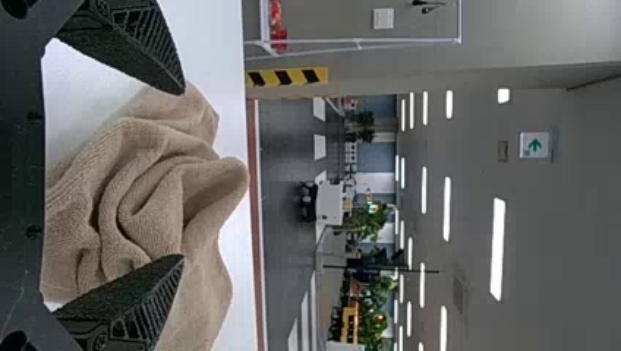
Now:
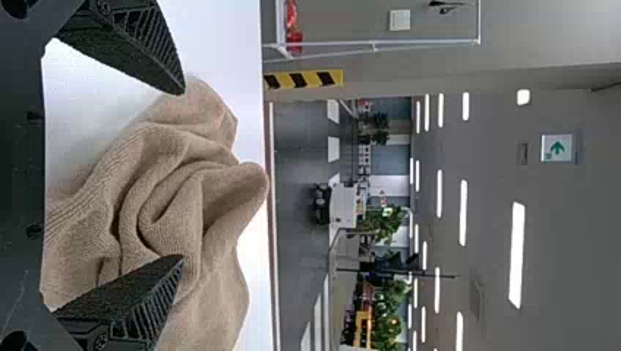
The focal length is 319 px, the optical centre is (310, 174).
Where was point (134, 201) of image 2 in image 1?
[113, 193]
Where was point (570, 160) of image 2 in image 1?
[547, 157]
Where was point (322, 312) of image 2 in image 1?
[310, 309]
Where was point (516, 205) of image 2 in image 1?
[497, 201]
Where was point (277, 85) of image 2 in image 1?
[262, 82]
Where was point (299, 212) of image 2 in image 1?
[285, 210]
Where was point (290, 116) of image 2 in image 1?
[276, 113]
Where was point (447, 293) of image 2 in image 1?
[431, 287]
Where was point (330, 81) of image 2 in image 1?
[315, 78]
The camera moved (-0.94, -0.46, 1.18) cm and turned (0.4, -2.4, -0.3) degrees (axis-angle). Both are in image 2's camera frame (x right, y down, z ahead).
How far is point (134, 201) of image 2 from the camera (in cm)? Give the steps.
In image 1: (113, 193)
Lens distortion: small
Corrected for the turn = (113, 193) rotated by (-0.4, 2.4, 0.3) degrees = (131, 194)
Parallax in y = 194 - 201 = -7 px, too small to triangulate
Depth by eye ~ 25.4 cm
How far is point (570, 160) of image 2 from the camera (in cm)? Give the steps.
In image 1: (547, 157)
Lens distortion: small
Corrected for the turn = (547, 157) rotated by (-0.4, 2.4, 0.3) degrees = (568, 160)
Parallax in x = 568 - 570 = -2 px, too small to triangulate
Depth by eye ~ 263.3 cm
